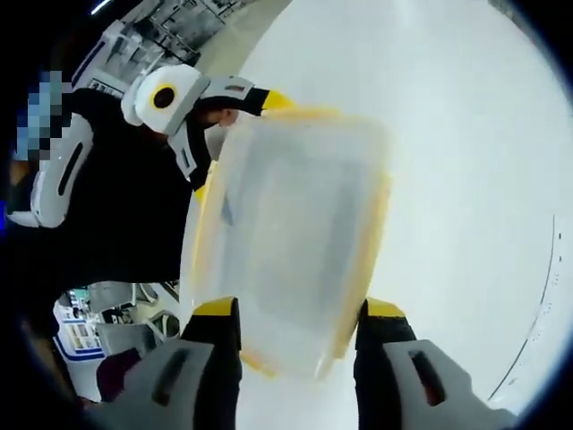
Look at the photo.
what depth is the spot at pixel column 440, row 152 at
I need it in centimeters. Digits only. 15
How much farther from the camera is the spot at pixel column 341, row 157 than the spot at pixel column 431, row 293, in centimeters? Digits only. 5
Give me the range from the camera to the spot at pixel column 240, row 92. I need it in centimeters. Digits only. 16
The spot at pixel column 244, row 337 closer than the spot at pixel column 392, row 200? Yes or no? no
